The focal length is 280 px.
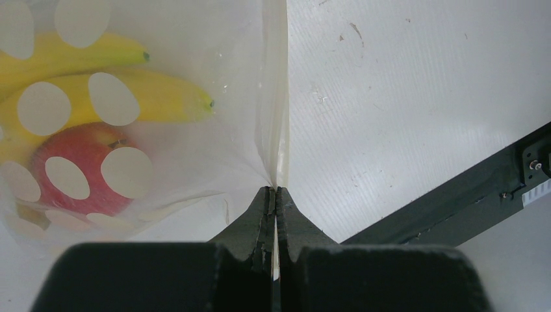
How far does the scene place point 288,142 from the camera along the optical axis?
0.31m

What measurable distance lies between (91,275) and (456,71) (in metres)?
0.38

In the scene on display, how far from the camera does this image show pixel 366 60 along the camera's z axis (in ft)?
0.95

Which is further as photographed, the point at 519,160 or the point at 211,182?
the point at 519,160

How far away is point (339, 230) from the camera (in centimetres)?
36.9

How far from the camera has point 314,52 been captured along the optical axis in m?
0.28

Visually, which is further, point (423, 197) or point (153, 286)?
point (423, 197)

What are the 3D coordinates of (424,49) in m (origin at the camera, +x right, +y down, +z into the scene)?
(0.154, -0.120, 0.298)

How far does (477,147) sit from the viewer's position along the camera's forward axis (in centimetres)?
36.2

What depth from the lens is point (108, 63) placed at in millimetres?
262

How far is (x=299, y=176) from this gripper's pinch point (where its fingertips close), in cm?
18.1

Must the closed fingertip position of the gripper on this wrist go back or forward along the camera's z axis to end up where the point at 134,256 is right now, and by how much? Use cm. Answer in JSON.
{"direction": "back", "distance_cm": 11.7}

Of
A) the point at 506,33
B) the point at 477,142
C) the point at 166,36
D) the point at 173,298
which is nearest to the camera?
the point at 173,298

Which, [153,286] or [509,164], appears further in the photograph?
[509,164]

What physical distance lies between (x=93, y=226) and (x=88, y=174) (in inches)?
2.69

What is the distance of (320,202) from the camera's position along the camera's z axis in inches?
13.71

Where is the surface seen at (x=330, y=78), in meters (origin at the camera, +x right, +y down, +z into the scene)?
(0.051, -0.085, 0.291)

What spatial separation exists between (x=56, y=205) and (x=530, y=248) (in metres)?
0.70

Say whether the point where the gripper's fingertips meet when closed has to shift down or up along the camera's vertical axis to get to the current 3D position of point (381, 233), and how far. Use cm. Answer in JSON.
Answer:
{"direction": "down", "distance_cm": 8.3}

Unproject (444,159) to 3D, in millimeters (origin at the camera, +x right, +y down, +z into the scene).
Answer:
(209, -1, 358)

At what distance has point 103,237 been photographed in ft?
1.05

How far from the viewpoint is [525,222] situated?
1.462 feet

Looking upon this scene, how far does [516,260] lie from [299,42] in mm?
535

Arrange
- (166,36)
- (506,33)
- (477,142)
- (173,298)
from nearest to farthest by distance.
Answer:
1. (173,298)
2. (166,36)
3. (506,33)
4. (477,142)

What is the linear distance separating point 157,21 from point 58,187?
197mm

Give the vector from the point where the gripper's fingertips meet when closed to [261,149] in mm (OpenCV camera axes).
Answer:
(-22, -30, 178)

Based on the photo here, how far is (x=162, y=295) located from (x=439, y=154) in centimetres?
38.9
